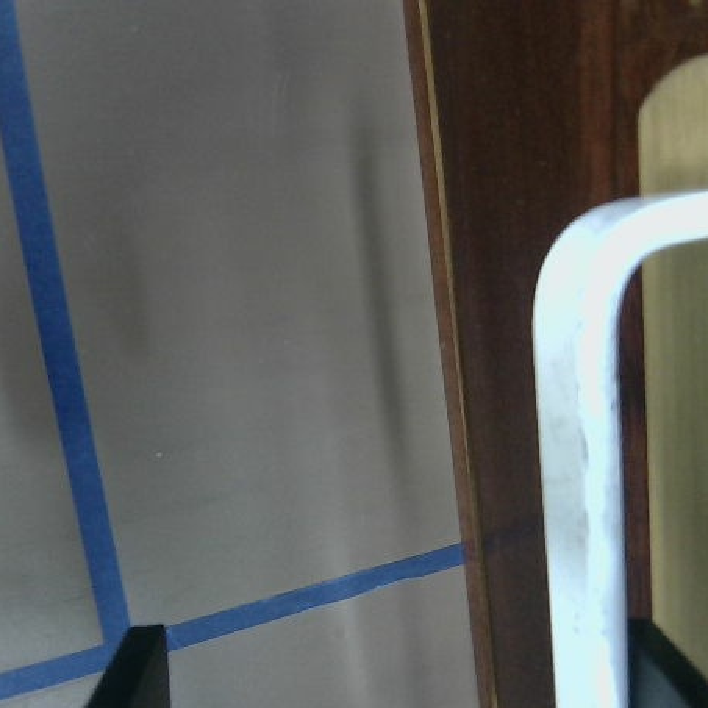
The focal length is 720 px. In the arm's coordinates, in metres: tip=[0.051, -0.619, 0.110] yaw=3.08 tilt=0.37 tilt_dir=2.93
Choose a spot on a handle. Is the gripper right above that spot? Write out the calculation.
Handle: at (583, 469)
Going straight down, the gripper lands at: (248, 487)
Gap right in the picture ≈ 0.022 m
Gap up in the picture ≈ 0.045 m
Picture right, in the arm's axes = (cos(yaw), sin(yaw)) = (cos(3.08), sin(3.08)) = (-0.998, 0.062)
Picture up, in the arm's axes = (-sin(yaw), cos(yaw)) = (-0.062, -0.998)
Move = gap right × picture right + gap up × picture up = 0.022 × (-0.998, 0.062) + 0.045 × (-0.062, -0.998) = (-0.025, -0.044) m
Target = tip + move = (0.051, -0.619) + (-0.025, -0.044) = (0.026, -0.663) m
Length of the move = √((-0.025)² + (-0.044)²) = 0.051 m
Lined up (within 0.02 m)? 0.051 ≥ 0.02, so no
